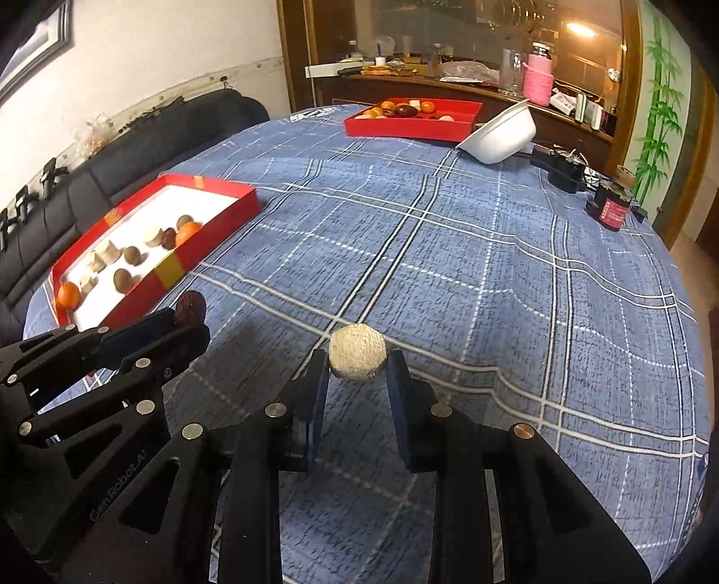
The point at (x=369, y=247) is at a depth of 0.236 m.
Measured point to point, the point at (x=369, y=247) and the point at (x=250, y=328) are 0.118 m apart.
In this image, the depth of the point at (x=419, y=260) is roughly 0.222 m.
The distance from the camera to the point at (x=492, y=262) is 0.216 m.
